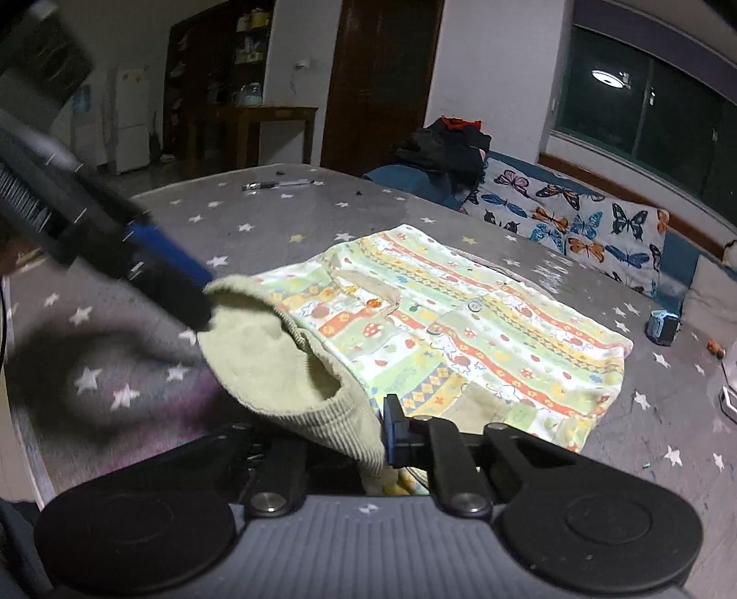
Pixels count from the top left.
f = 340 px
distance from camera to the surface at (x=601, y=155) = 1.819 metres
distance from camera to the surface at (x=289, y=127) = 2.659 metres
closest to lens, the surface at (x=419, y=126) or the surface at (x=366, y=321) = the surface at (x=366, y=321)
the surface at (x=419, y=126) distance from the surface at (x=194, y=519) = 2.460 metres
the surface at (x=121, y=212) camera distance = 0.148 metres
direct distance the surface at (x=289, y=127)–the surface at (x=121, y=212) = 3.053 metres
